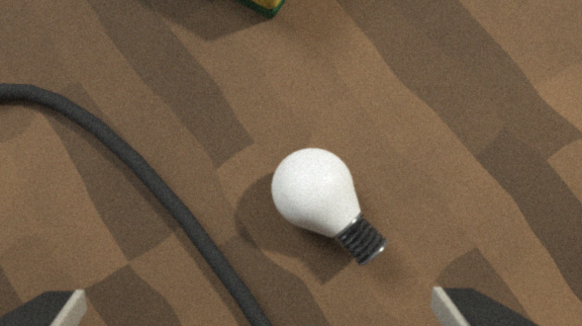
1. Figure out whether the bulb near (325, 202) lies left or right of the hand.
right
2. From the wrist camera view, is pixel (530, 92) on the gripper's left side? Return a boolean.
false
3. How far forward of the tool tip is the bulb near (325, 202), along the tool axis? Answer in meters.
0.035 meters
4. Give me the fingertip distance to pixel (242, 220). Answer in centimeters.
5.8 centimeters
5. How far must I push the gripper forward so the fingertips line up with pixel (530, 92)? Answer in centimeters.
8.3 centimeters
